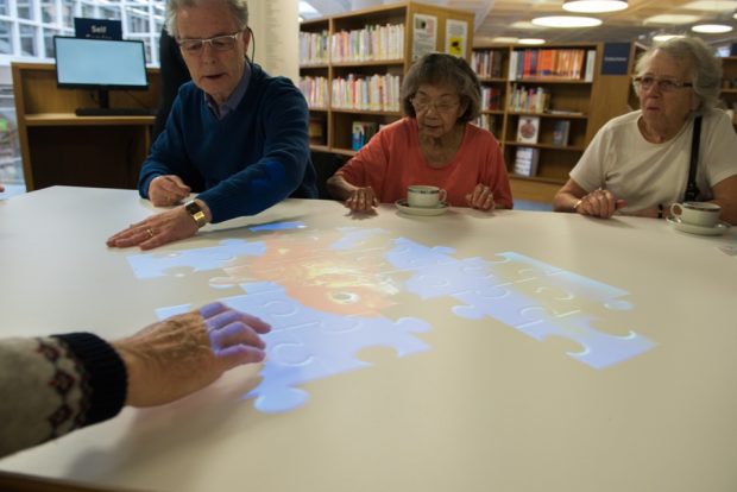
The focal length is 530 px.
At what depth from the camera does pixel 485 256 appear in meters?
1.28

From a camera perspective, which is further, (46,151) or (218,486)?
(46,151)

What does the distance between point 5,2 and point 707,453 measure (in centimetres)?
543

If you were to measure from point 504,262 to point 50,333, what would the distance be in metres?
0.92

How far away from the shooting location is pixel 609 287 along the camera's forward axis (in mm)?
1109

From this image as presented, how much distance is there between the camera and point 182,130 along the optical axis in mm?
1958

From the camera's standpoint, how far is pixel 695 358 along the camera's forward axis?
0.82m

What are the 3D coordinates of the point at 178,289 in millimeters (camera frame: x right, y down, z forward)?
(-363, 83, 1011)

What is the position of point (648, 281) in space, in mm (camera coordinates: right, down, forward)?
(611, 77, 1154)

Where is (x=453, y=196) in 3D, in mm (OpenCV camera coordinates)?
(343, -199, 2135)

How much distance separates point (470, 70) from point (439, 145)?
0.33 metres

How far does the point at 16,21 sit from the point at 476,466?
5.20 metres

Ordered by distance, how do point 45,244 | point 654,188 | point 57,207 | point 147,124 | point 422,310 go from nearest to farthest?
1. point 422,310
2. point 45,244
3. point 57,207
4. point 654,188
5. point 147,124

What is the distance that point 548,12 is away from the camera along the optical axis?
8695mm

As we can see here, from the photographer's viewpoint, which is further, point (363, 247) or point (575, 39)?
point (575, 39)

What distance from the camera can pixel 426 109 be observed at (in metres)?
2.13

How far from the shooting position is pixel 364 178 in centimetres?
222

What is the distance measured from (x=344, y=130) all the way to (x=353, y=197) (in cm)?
407

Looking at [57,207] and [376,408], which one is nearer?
[376,408]

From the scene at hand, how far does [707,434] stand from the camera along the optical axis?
2.06 feet

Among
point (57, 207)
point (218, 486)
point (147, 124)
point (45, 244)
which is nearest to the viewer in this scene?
point (218, 486)

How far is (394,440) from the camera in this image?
1.95 feet

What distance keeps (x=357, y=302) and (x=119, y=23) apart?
3.84m
